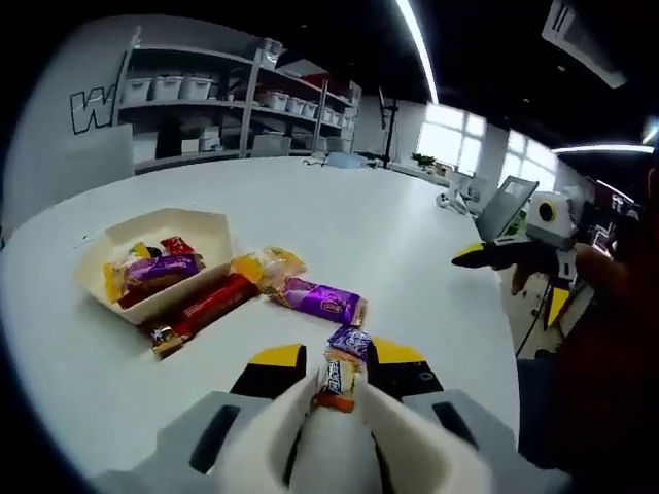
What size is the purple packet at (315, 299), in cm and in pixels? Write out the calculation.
Actual size ≈ 7.7 cm
Edge pixels: (279, 289), (364, 313)
Size in the image = √((364 − 279)² + (313 − 289)²) = 88 px
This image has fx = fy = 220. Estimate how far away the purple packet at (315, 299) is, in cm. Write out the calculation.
Distance from the camera = focal length × actual size ÷ size in the image = 220 × 7.7 ÷ 88 = 19.2 cm
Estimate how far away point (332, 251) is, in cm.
29.2
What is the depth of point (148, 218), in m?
0.222
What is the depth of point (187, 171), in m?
0.672
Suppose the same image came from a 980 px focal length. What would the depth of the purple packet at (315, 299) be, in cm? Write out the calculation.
Distance from the camera = focal length × actual size ÷ size in the image = 980 × 7.7 ÷ 88 = 85.8 cm
